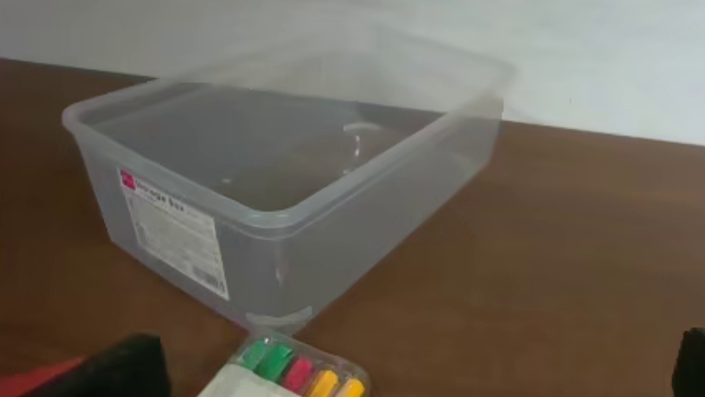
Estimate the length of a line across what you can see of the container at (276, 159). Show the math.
Real size ≈ 31.9 cm
Edges: (112, 239), (500, 118)
Apparent size = √((500 − 112)² + (239 − 118)²) = 406 px
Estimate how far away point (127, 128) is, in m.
0.35
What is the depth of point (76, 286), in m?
0.33
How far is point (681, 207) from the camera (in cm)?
50.0
